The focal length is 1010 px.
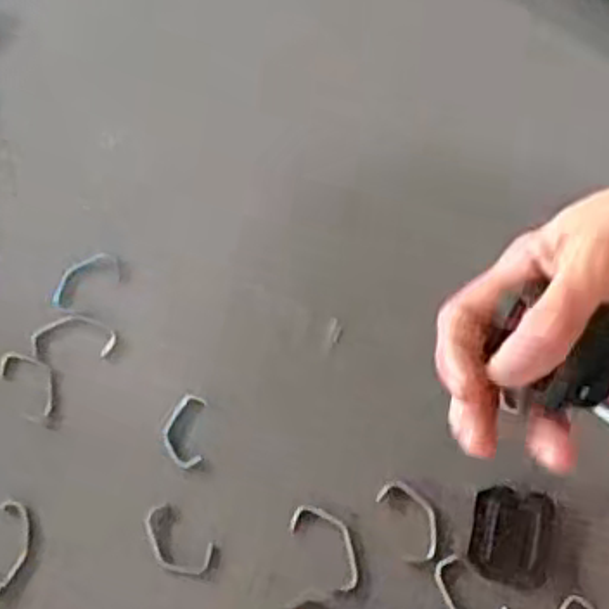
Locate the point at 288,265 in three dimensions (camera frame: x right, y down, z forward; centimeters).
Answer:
(-0.8, -1.9, 48.9)

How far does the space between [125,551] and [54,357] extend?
0.305ft

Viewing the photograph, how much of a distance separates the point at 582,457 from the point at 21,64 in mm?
336

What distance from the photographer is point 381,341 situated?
18.46 inches

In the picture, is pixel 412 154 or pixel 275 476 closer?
pixel 275 476

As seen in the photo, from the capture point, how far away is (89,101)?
518 millimetres

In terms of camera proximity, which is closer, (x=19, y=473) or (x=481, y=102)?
(x=19, y=473)

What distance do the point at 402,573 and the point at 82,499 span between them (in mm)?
139

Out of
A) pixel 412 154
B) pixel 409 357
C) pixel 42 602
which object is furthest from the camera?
pixel 412 154

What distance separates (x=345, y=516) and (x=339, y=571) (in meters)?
0.02

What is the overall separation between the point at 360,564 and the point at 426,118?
0.23m

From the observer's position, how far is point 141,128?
51.2cm

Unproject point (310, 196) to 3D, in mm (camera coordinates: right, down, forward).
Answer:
(3, -54, 503)

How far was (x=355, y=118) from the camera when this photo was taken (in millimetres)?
516

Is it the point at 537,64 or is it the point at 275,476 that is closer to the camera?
the point at 275,476

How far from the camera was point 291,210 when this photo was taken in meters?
0.50

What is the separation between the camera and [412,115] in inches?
20.36

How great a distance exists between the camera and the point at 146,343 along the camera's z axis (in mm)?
466

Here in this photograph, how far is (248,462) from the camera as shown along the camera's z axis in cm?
44.3

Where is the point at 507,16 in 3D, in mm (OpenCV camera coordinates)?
(108, -153, 526)

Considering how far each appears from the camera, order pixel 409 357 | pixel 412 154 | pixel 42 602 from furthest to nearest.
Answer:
pixel 412 154 → pixel 409 357 → pixel 42 602

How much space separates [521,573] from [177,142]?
10.44 inches

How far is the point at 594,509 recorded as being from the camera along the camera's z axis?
1.409 feet
